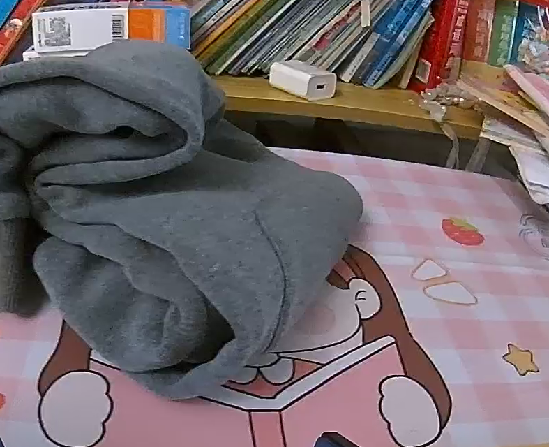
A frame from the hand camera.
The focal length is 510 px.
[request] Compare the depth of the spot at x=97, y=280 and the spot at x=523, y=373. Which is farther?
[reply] spot at x=523, y=373
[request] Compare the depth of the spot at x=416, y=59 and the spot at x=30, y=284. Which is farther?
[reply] spot at x=416, y=59
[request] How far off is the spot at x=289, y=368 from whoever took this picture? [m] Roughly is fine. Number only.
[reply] 0.25
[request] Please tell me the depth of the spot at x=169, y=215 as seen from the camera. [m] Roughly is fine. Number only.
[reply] 0.22
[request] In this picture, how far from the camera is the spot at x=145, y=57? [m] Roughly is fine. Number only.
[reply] 0.24
